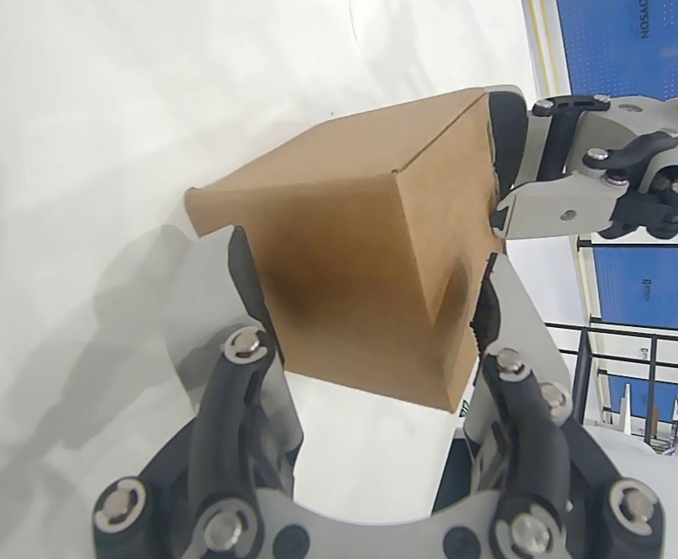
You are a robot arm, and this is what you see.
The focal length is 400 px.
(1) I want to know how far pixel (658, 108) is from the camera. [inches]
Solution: 6.9in.
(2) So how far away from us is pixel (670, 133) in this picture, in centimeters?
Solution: 15.7cm.
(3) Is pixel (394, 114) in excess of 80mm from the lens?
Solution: Yes.
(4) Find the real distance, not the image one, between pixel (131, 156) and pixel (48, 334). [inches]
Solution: 2.2in.
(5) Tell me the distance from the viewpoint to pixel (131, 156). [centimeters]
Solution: 12.5cm.
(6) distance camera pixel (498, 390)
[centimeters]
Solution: 8.0cm.
